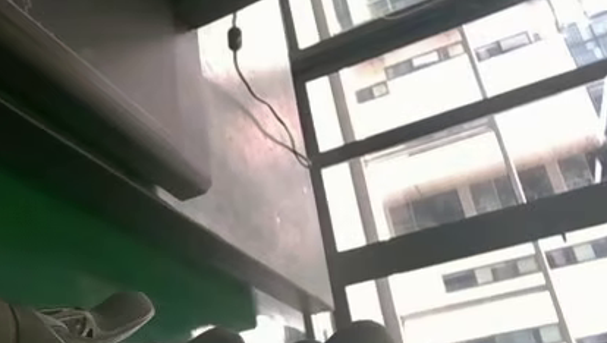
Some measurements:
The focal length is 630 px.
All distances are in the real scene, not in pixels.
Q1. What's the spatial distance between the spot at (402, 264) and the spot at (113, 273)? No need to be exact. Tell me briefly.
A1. About 2.3m, straight-line.

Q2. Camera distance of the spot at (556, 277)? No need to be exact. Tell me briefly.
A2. Around 2.5m.

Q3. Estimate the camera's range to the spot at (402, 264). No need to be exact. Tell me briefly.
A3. Somewhere near 2.6m.

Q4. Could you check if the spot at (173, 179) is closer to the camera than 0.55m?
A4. yes

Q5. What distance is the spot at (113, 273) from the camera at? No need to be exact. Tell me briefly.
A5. It's roughly 0.4m from the lens.

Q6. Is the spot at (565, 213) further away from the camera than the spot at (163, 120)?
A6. yes

